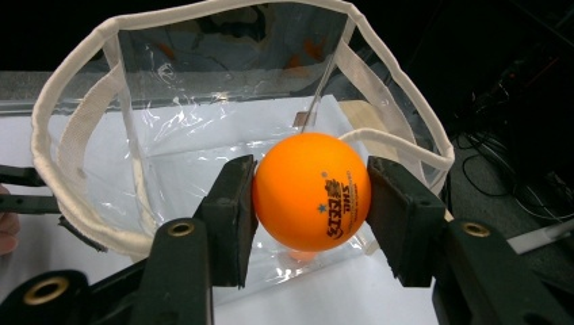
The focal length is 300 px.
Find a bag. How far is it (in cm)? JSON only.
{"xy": [192, 81], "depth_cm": 36.1}
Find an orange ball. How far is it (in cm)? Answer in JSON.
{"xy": [312, 182], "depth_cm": 8.0}
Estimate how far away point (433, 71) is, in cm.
134.8
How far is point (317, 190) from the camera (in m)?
0.079
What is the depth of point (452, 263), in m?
0.062
